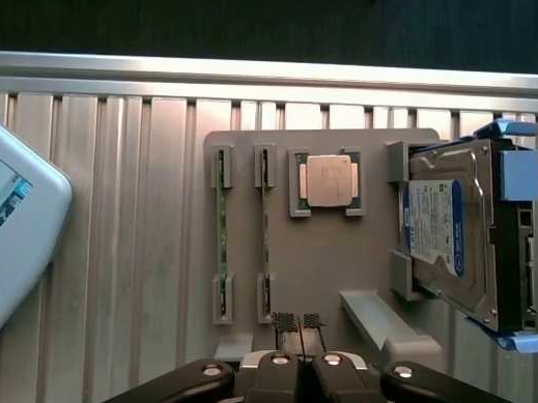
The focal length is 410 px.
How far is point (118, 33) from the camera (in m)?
1.19
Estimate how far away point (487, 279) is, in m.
0.21
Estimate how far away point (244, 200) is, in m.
0.35
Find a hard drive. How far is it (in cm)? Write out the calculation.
Pixel: (466, 217)
Edge pixels: (467, 314), (470, 140)
Size in the image = √((470 - 467)² + (314 - 140)²) = 174 px
Actual size ≈ 10.1 cm
Depth = focal length · actual size / size in the image = 410 · 10.1 / 174 = 23.8 cm
